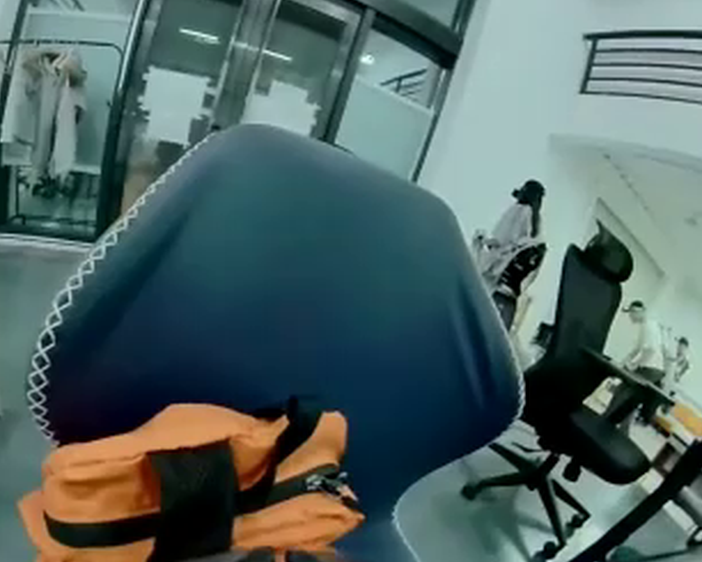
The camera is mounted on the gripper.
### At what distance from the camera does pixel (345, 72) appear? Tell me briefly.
It's about 2.89 m away.

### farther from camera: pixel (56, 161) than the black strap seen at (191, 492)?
Yes

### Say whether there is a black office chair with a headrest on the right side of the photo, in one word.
Yes

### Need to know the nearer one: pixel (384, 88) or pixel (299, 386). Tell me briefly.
It looks like pixel (299, 386) is nearer.

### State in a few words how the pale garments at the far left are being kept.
Hanging on a rack

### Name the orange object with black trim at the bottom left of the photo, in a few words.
A fabric bag

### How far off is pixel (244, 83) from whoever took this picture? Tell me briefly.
2.61 m, roughly.

